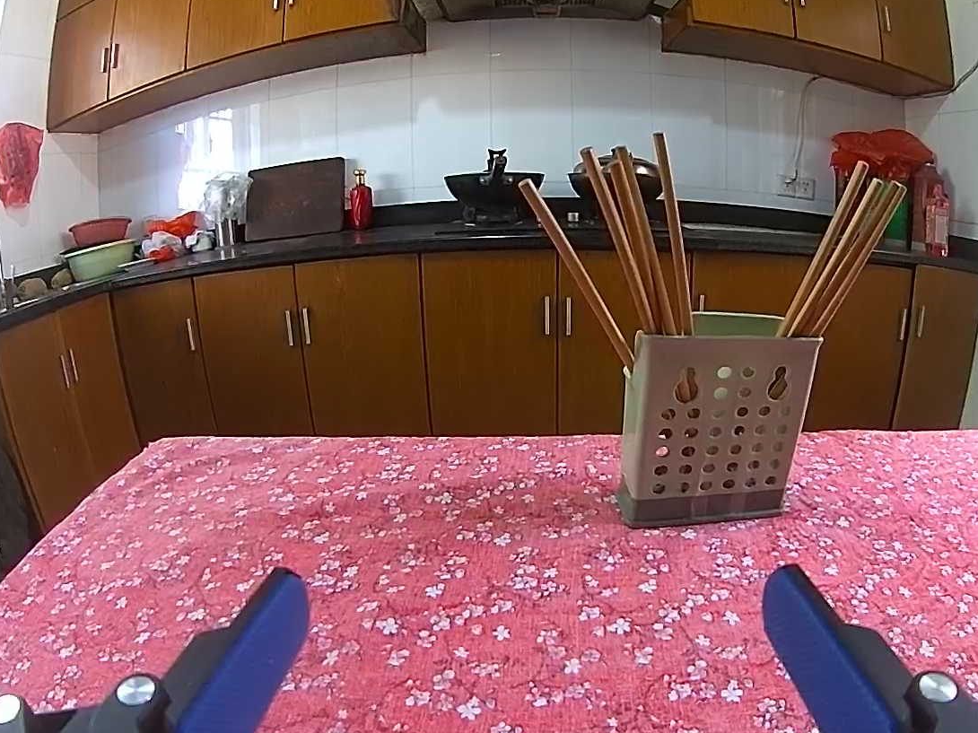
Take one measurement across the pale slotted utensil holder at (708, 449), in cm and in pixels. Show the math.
Real size ≈ 15.1 cm
Opposite edges: (712, 520), (726, 313)
Apparent size = sqrt((726 - 712)^2 + (520 - 313)^2) = 207 px
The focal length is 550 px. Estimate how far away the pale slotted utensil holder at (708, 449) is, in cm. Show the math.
Distance = focal length * real size / apparent size = 550 * 15.1 / 207 = 40.1 cm
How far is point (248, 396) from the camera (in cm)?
157.7
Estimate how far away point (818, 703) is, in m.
0.080
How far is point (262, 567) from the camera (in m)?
0.329
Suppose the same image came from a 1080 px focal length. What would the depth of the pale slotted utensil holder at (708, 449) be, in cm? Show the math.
Distance = focal length * real size / apparent size = 1080 * 15.1 / 207 = 78.8 cm
